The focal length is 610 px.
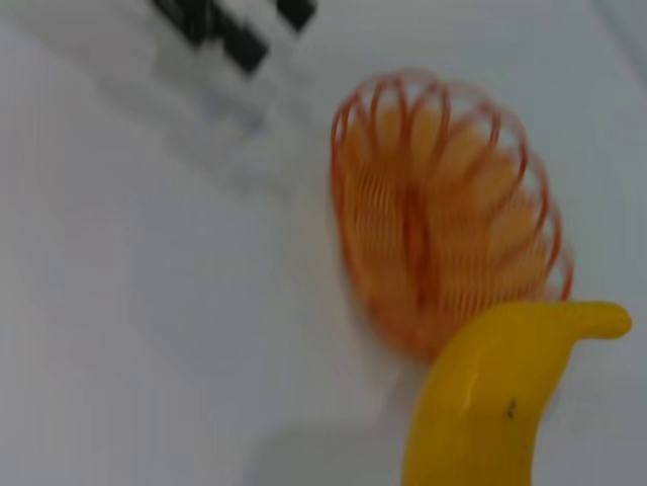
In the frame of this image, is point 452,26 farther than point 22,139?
Yes

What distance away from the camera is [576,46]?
495 millimetres

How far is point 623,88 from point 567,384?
271 mm

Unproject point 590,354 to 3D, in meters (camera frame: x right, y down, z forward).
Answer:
(0.142, 0.060, 0.336)

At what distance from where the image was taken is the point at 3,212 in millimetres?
293

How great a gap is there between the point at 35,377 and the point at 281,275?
119 mm

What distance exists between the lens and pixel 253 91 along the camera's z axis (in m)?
0.377

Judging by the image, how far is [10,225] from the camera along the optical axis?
29.0 centimetres

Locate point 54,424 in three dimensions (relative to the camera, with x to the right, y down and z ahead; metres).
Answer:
(-0.111, 0.072, 0.248)

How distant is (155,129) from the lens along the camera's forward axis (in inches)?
13.47

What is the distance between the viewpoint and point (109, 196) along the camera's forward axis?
1.022 feet

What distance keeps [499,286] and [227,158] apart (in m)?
0.165

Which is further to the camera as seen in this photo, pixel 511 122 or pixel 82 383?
pixel 511 122

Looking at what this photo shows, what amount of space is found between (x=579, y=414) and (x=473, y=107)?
0.689 feet

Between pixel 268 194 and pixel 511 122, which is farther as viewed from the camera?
pixel 511 122

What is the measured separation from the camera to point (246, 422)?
0.268 m

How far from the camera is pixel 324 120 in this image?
1.245ft
